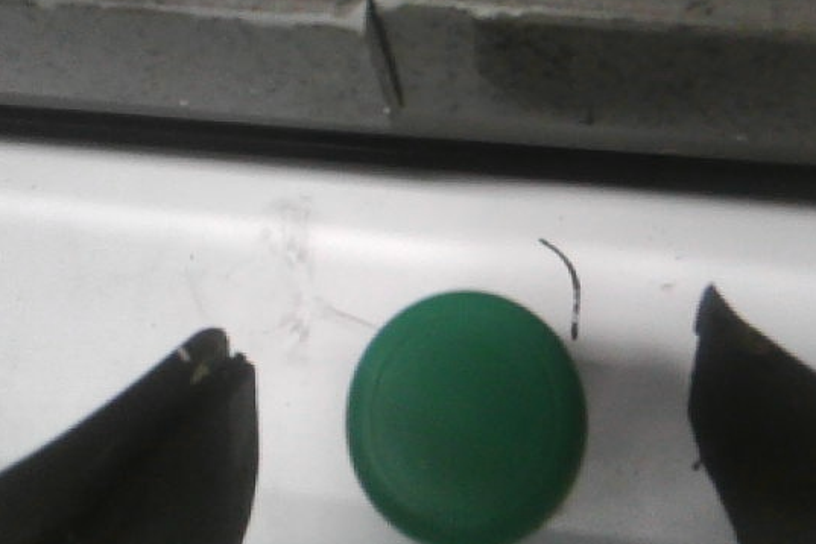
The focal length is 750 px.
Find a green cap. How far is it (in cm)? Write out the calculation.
Location: (468, 420)
Edges: (347, 422), (587, 422)
Span in pixels = 587 - 347 = 240 px
True span: about 3.8 cm
Depth = focal length * true span / span in pixels = 750 * 3.8 / 240 = 11.9 cm
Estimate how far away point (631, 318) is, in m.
0.195
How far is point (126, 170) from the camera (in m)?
0.221
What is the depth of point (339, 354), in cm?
19.7
